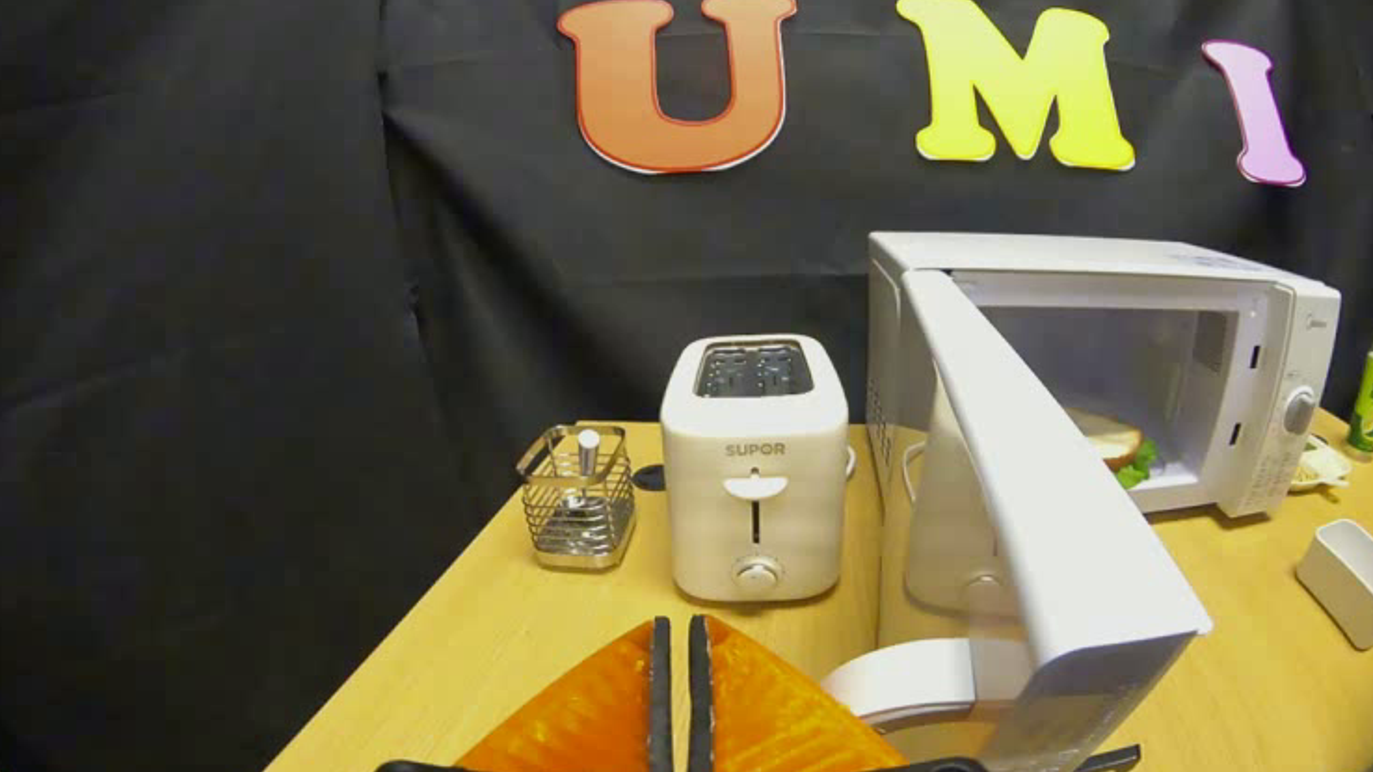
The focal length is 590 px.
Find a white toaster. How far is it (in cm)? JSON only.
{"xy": [754, 412], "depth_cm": 37.3}
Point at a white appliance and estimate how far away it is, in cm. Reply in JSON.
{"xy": [994, 359], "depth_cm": 20.0}
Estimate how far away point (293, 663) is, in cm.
55.5
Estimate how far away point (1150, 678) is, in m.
0.074
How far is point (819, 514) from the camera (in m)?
0.373
